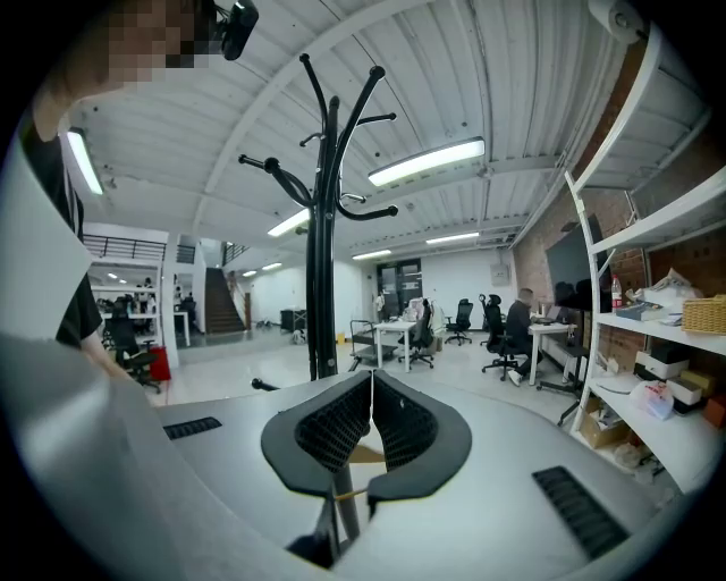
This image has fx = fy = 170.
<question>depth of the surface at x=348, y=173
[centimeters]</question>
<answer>200.5 cm</answer>
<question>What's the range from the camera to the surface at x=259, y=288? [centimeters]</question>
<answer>520.4 cm</answer>
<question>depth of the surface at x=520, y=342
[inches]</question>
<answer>69.0 in</answer>
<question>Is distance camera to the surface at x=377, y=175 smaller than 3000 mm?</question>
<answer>yes</answer>
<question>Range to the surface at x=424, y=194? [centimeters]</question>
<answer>227.2 cm</answer>
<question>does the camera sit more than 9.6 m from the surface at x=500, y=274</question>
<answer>no</answer>
